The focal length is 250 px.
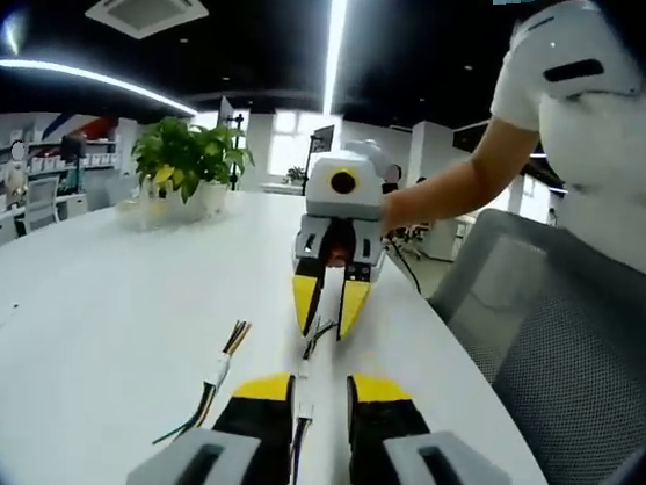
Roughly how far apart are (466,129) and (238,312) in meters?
5.94

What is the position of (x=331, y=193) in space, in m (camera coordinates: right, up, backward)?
(0.008, 0.049, -0.238)

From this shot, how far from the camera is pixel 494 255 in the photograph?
26.5 centimetres

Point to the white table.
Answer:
(84, 321)

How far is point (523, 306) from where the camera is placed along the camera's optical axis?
0.639 ft

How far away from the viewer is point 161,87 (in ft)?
11.34

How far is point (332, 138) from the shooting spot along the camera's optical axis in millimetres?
2902

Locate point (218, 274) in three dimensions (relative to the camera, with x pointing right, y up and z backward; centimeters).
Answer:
(-15.6, -4.6, -34.0)

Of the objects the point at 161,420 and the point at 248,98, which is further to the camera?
the point at 248,98

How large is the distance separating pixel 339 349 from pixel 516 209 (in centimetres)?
644.6

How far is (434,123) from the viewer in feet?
15.24

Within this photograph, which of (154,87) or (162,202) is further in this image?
(154,87)

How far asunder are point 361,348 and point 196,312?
0.18m

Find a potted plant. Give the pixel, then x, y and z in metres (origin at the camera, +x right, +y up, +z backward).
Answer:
(186, 171), at (-0.359, 0.195, -0.554)

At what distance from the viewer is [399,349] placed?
0.722 ft

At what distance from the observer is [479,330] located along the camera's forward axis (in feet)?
0.77

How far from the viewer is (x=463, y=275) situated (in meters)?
0.30

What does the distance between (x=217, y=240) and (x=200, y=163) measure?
0.27 m

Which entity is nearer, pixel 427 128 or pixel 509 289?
pixel 509 289
